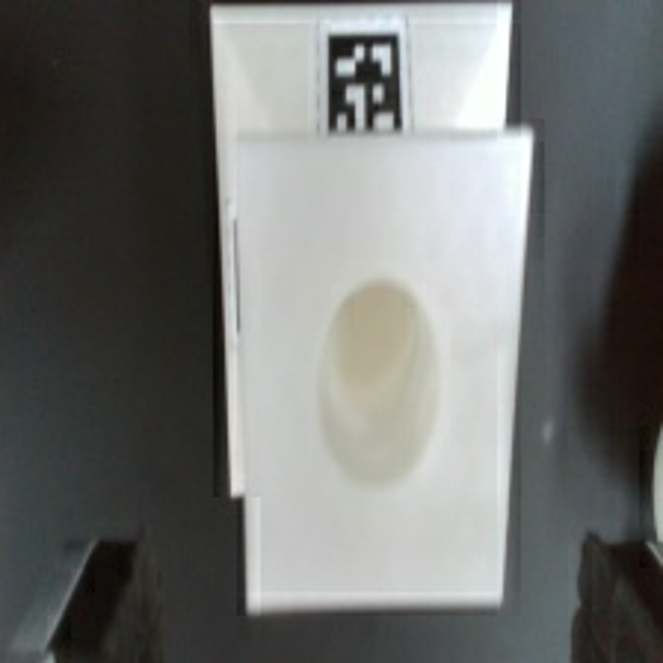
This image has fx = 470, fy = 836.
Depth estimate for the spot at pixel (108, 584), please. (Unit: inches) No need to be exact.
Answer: Approximately 3 in.
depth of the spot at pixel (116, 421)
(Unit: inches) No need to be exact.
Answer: Approximately 6 in.
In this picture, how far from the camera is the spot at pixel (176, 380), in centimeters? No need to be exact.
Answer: Approximately 16 cm.
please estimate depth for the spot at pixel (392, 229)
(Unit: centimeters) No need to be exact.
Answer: Approximately 9 cm.
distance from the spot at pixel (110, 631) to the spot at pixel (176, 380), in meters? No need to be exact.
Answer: Approximately 0.10 m.
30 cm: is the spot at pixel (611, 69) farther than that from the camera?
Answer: No.
